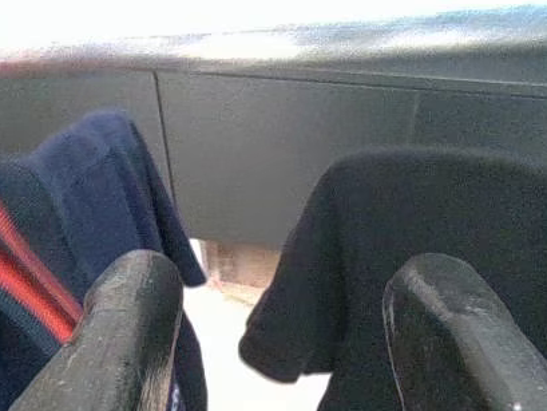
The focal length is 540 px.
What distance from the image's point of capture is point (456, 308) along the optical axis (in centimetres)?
7.7

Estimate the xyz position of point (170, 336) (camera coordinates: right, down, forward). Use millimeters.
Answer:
(-16, 21, 83)

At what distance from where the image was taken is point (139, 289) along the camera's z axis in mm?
81

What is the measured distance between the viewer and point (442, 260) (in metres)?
0.096

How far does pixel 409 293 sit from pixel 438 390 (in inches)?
0.72

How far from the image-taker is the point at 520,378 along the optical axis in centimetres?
6.3

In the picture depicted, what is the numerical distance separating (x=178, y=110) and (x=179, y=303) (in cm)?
72.7

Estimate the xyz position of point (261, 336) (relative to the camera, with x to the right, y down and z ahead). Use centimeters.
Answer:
(-1.0, 10.1, 40.6)

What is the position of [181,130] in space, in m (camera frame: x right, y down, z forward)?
(-0.141, -0.112, 0.814)

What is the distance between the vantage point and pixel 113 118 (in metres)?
0.245

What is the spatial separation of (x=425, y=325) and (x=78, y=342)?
0.050m

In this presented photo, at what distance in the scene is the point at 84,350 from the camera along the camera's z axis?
0.214ft

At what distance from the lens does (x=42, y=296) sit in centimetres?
15.0

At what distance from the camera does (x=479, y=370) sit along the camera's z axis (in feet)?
0.212

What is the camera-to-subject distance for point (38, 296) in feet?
0.488
